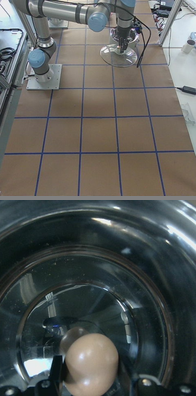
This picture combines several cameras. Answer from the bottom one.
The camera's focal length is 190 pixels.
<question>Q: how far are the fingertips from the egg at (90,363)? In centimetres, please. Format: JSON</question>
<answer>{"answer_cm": 2.3}</answer>
